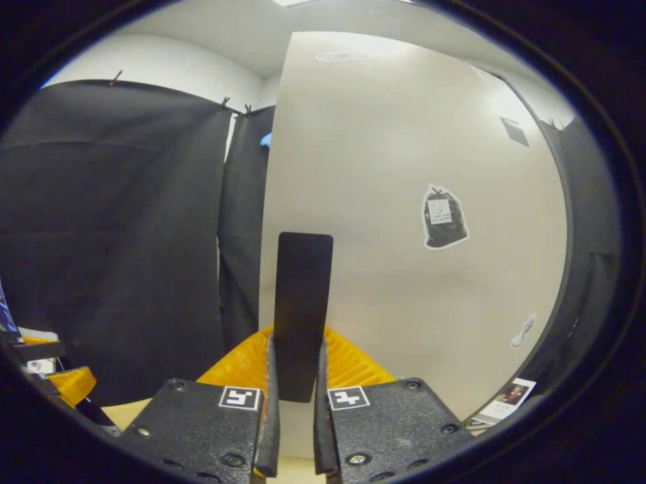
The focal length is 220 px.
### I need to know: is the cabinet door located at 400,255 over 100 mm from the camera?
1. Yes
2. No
1

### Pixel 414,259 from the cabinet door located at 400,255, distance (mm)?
10 mm

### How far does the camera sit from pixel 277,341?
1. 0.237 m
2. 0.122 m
2

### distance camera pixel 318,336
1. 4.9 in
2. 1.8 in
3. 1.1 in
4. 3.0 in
1

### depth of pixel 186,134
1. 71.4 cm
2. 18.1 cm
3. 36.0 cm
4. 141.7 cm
1

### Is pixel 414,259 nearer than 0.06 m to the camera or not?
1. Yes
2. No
2

